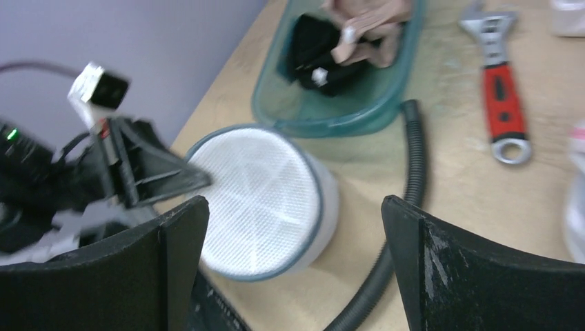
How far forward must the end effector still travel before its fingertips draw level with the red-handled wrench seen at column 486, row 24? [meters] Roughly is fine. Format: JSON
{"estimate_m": 0.31}
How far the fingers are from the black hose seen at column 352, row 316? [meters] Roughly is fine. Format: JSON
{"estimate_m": 0.24}
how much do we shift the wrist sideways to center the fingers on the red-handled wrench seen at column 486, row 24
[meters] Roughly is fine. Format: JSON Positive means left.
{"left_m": -0.25}
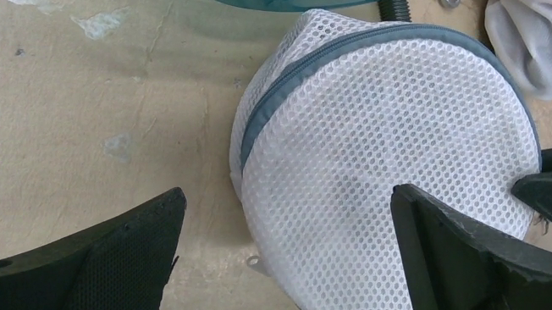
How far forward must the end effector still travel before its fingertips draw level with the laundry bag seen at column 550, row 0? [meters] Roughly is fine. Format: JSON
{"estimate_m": 0.26}
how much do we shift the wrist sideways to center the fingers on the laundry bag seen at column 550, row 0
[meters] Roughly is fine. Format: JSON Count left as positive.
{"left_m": -0.25}
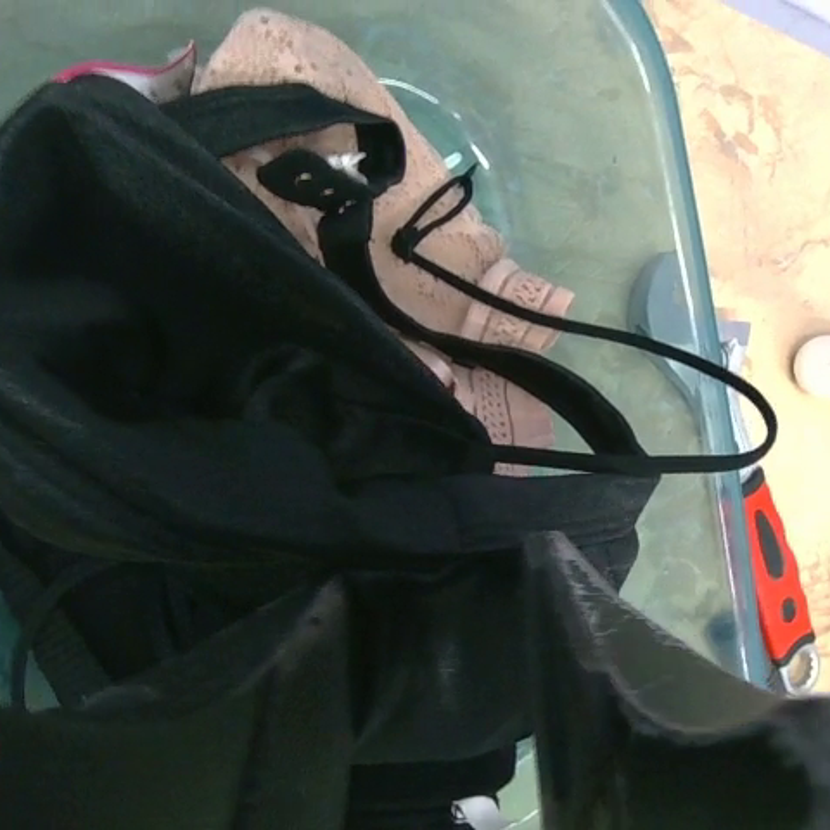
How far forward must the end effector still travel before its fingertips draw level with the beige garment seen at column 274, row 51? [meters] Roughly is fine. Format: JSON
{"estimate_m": 0.15}
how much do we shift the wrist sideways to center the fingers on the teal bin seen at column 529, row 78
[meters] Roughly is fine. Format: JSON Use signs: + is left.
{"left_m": -0.02}
